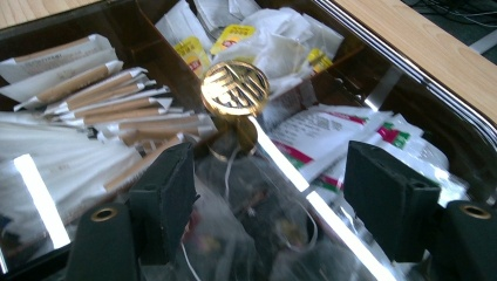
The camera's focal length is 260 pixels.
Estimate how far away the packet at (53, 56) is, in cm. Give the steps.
Real size ≈ 1.2 cm
Edge pixels: (51, 48), (57, 66)
Size in the image = √((57 - 51)² + (66 - 48)²) = 19 px
Depth = focal length · real size / size in the image = 260 · 1.2 / 19 = 16.4 cm
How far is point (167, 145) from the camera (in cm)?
13.7
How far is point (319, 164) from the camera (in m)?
0.142
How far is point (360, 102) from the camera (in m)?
0.217
